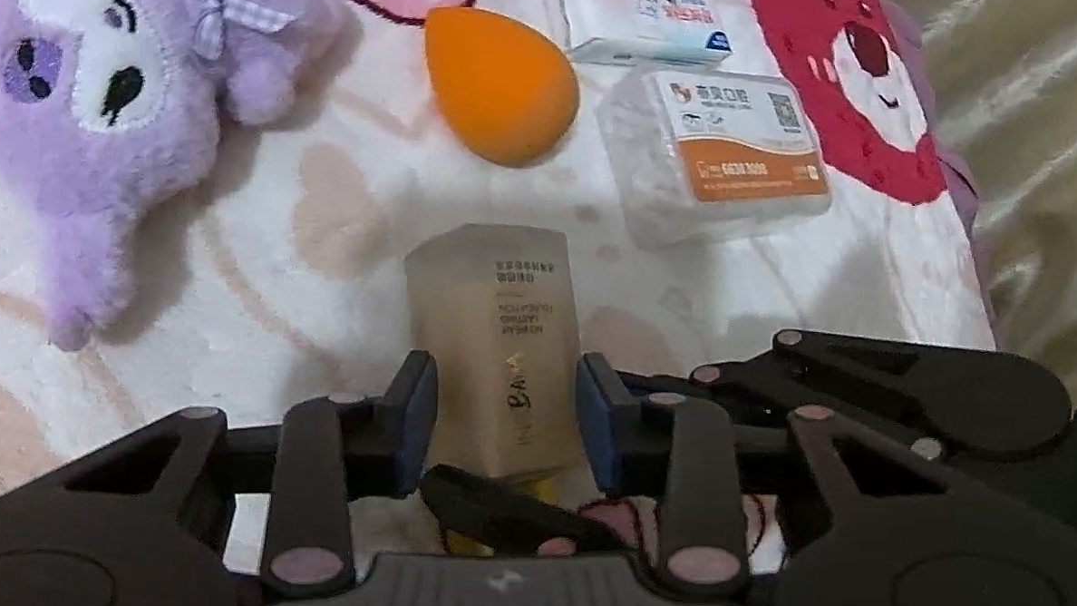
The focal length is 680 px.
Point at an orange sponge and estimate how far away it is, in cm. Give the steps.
Position in the image: (499, 83)
Edge pixels: (425, 65), (575, 115)
Size in the image = √((575 - 425)² + (115 - 65)²) = 158 px
Real size ≈ 4.6 cm
Depth = focal length · real size / size in the image = 680 · 4.6 / 158 = 19.8 cm
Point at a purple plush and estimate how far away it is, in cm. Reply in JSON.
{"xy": [114, 88], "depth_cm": 12.6}
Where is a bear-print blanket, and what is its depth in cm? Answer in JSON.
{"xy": [314, 215], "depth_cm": 17.4}
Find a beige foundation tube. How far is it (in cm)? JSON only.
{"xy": [495, 360], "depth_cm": 14.8}
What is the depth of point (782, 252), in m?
0.265
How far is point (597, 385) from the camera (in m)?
0.131
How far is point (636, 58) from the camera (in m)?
0.248
